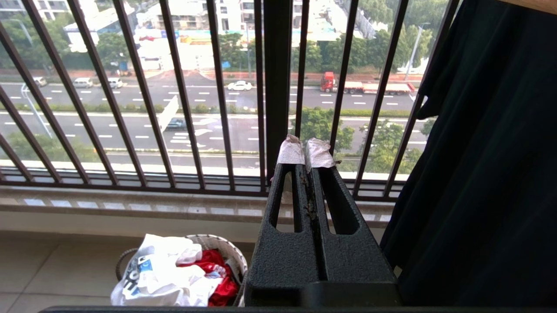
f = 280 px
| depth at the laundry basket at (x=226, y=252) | 95.0 cm |
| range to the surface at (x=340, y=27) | 77.0 cm |
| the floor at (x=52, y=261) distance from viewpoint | 121.1 cm |
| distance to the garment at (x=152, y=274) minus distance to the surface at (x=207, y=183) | -41.4 cm |
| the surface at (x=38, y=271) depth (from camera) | 117.7 cm |
